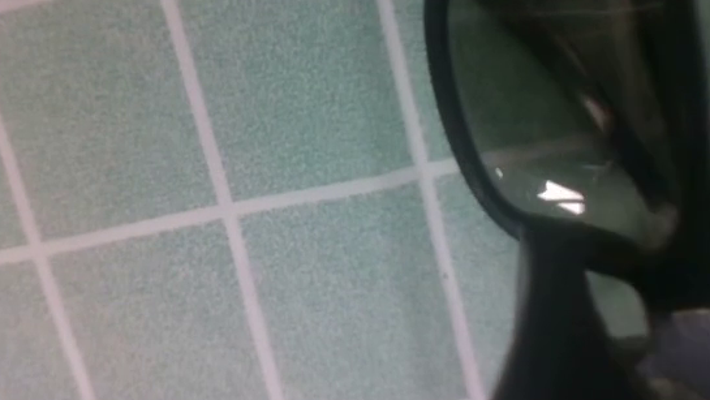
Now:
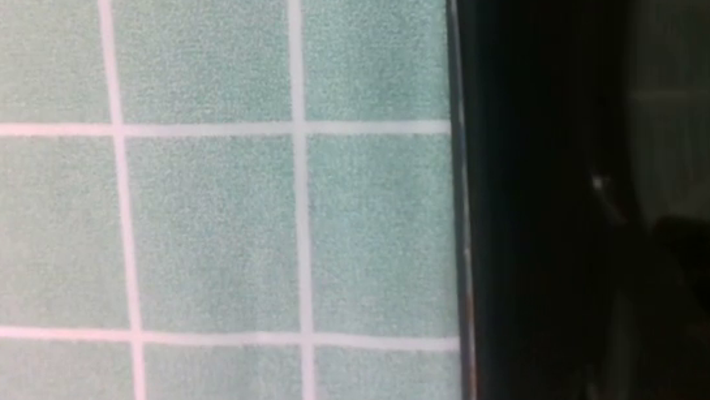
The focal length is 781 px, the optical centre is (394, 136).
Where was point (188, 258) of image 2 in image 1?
out of view
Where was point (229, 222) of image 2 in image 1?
out of view
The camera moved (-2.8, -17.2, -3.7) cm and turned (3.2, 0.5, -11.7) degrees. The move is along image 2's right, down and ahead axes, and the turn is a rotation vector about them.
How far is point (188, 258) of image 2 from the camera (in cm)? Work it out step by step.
In image 1: out of view, so can't triangulate
Depth: about 17.5 cm
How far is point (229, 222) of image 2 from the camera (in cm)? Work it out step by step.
In image 1: out of view, so can't triangulate
Depth: about 17.3 cm
